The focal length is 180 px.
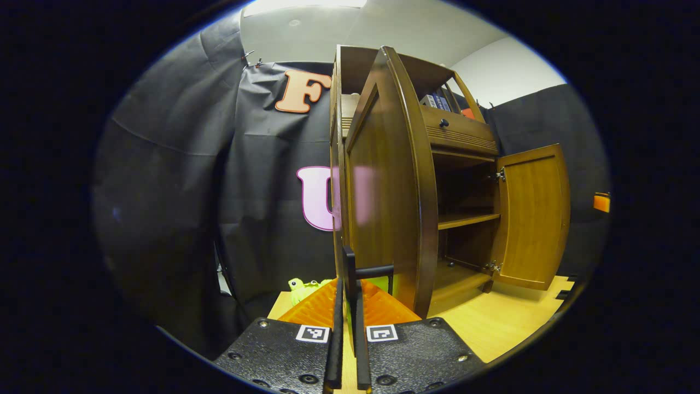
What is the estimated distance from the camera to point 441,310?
425mm

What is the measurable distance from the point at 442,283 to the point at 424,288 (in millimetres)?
567

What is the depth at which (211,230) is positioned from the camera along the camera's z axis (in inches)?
15.74

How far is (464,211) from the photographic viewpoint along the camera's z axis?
62.6 cm

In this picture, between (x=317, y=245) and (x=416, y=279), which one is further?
(x=317, y=245)

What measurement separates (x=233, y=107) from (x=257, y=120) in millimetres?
130

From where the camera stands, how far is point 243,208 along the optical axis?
507mm

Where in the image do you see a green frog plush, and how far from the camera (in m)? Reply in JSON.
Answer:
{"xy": [303, 287], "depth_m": 0.410}

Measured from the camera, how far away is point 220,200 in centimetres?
43.7

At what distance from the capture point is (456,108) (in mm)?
566

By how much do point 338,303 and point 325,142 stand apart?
741 mm

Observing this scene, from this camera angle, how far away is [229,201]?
1.527ft

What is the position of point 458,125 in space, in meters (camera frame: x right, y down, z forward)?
(0.318, -0.246, 0.393)

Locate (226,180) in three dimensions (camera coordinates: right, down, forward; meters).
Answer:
(-0.393, -0.068, 0.454)

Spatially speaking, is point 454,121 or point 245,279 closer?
point 454,121

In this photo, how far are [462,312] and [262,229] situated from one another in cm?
78.9

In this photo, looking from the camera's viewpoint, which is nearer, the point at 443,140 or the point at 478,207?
the point at 443,140

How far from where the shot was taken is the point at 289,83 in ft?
2.056
